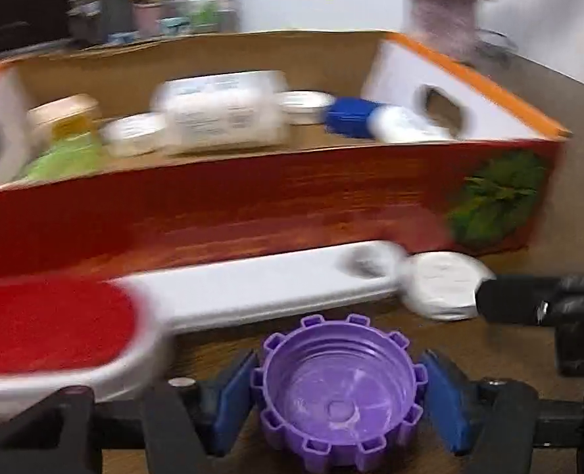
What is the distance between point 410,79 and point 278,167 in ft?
0.710

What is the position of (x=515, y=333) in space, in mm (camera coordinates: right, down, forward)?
(100, 44, 202)

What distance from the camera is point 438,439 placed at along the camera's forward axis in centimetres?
15.9

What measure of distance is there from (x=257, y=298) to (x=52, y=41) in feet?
15.698

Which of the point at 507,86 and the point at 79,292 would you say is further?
the point at 507,86

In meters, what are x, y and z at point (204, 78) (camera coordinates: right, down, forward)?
(-0.065, -0.115, 0.342)

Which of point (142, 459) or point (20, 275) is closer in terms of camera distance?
point (142, 459)

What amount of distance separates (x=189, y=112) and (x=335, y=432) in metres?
0.238

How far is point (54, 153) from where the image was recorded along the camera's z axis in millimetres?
275

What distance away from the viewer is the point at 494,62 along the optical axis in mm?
637

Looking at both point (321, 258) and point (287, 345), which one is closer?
point (287, 345)

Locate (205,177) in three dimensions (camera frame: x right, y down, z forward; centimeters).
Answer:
(-3.3, -2.2, 18.4)

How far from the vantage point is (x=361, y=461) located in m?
0.124

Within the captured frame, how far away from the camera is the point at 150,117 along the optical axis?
1.134 feet

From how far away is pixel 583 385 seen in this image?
175 millimetres

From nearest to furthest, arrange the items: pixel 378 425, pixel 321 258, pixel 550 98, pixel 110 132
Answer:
pixel 378 425 < pixel 321 258 < pixel 110 132 < pixel 550 98

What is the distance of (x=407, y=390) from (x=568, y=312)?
0.053 m

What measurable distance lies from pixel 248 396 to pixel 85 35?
418.7cm

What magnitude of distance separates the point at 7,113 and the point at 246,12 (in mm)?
1757

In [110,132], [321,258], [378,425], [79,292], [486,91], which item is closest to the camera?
[378,425]

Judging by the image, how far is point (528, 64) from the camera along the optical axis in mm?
651

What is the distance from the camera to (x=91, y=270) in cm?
19.2

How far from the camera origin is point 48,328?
6.37 inches
